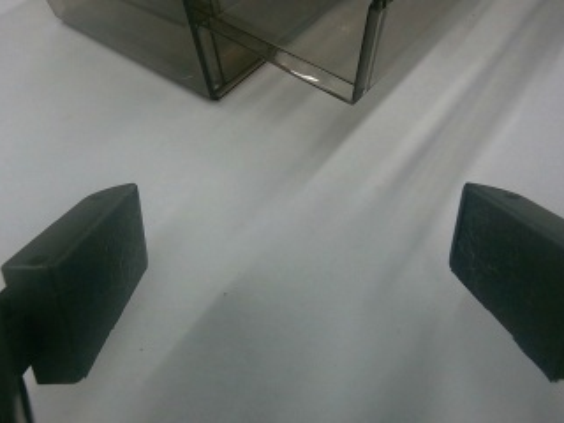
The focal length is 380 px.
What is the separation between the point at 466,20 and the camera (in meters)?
0.191

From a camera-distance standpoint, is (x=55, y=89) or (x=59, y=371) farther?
(x=55, y=89)

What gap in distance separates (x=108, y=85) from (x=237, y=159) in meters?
0.086

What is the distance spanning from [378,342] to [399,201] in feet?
0.162

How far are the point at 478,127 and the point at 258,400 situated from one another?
12.6 centimetres

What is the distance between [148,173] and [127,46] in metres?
0.078

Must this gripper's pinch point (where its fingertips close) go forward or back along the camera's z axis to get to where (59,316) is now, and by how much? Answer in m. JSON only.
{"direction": "back", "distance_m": 0.049}

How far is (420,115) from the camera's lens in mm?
155

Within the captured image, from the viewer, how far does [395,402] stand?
9.7 centimetres

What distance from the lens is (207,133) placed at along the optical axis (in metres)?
0.159

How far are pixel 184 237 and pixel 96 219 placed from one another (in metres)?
0.055

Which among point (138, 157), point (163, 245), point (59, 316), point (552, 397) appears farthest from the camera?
point (138, 157)

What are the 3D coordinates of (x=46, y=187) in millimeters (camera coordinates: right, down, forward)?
(-93, -9, 148)

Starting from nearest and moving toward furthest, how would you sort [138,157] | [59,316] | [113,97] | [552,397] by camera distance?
[59,316] < [552,397] < [138,157] < [113,97]

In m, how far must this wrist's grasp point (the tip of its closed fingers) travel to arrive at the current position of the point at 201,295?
0.040

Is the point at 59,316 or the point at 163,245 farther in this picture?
the point at 163,245

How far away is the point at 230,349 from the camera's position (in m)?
0.108

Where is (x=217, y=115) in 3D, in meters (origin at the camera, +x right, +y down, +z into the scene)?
(-0.028, -0.041, 0.164)

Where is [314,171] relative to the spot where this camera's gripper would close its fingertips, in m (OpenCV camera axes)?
(0.005, -0.017, 0.031)

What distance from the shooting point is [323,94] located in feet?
0.548

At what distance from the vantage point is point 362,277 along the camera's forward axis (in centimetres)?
11.7

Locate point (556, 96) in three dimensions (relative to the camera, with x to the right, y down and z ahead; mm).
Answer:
(111, -47, 156)

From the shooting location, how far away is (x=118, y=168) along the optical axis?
0.496 feet

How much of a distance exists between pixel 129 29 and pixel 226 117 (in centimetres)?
6.1

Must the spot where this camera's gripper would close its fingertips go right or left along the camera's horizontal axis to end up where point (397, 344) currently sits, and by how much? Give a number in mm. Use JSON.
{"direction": "right", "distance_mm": 24}

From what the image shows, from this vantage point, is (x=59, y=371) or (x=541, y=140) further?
(x=541, y=140)

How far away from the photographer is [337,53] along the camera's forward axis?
10.7cm
